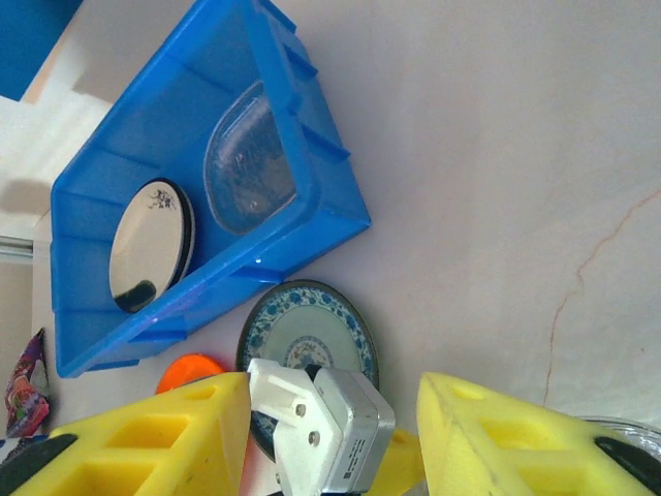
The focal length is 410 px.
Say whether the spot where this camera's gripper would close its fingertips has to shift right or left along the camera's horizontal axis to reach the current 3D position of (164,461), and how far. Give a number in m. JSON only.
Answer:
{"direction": "left", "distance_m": 0.025}

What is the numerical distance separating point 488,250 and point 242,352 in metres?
0.232

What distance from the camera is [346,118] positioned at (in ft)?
1.165

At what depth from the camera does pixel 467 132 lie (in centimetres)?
28.7

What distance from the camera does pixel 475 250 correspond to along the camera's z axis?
0.890 ft

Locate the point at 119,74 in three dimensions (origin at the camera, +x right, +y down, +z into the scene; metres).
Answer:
(-0.279, -0.231, 0.536)

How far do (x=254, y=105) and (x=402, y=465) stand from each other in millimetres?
334

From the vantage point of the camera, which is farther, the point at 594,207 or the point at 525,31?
the point at 525,31

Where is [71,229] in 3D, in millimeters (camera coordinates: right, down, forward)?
(-308, -22, 484)

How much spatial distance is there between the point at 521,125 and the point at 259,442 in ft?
1.036

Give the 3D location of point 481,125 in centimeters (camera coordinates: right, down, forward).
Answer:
(10.7, -8.5, 28.1)

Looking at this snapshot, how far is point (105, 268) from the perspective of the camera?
0.492m

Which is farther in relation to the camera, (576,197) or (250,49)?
(250,49)

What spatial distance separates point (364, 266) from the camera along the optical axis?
323 millimetres

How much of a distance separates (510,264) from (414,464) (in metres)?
0.139

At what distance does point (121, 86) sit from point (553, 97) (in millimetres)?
535

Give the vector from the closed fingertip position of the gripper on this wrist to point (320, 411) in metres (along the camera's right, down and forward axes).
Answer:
(-0.005, 0.036, 0.078)

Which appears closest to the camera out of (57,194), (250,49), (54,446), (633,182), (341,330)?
(54,446)

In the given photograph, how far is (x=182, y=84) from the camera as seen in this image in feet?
1.336

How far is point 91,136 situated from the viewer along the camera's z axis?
44.2 cm

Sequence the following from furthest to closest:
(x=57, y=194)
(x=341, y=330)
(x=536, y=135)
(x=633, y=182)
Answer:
(x=57, y=194)
(x=341, y=330)
(x=536, y=135)
(x=633, y=182)

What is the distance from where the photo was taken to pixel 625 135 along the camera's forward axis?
230 millimetres

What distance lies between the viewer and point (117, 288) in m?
0.475

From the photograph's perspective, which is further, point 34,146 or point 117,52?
point 34,146

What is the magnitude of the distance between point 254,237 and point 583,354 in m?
0.205

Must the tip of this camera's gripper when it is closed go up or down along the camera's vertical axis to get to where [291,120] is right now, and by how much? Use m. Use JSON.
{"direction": "up", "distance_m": 0.116}

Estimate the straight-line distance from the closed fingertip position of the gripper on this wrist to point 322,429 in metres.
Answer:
0.086
